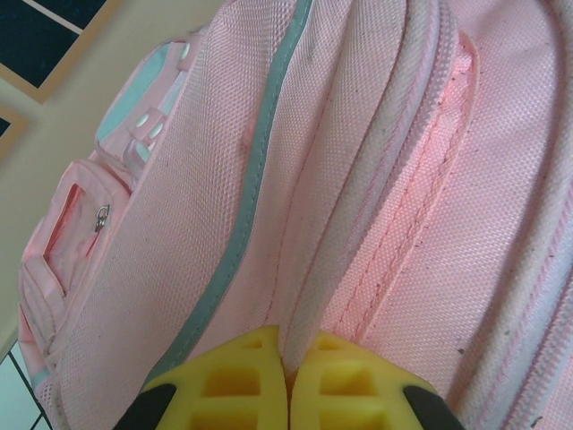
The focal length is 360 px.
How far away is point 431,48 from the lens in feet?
0.26

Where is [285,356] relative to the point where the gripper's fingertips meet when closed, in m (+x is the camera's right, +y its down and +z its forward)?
(-0.001, -0.005, -0.019)

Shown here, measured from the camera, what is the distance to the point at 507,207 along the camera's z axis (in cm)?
7.9

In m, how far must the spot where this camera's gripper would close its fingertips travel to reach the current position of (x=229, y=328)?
0.02

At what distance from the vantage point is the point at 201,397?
0.201ft

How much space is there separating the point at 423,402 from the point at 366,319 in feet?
0.09

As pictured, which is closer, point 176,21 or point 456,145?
point 456,145

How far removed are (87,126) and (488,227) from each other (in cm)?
42.1

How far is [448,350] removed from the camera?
77 millimetres

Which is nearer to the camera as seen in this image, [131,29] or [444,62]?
[444,62]

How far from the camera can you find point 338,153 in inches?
3.18

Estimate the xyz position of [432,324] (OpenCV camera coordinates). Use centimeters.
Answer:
(3.3, 2.4, 8.0)

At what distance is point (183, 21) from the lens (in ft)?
1.40

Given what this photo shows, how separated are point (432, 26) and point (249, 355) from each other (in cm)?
8.2

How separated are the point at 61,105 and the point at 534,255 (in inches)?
16.84

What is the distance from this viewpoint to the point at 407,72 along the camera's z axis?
0.254ft

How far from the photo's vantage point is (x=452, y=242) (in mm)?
81

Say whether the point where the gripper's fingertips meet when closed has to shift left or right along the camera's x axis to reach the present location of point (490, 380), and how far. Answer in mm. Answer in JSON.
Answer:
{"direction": "right", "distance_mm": 41}

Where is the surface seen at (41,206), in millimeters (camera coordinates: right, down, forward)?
(-264, -12, 381)

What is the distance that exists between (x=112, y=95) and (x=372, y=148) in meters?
0.41

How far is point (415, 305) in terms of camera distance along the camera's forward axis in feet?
0.27

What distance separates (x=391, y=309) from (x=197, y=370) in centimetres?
4.5

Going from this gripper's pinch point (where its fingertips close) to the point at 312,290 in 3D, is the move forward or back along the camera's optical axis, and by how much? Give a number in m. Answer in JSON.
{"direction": "back", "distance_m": 0.020}

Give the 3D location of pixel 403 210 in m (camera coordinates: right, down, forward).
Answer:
(0.028, -0.001, 0.083)

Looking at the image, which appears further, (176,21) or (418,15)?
(176,21)
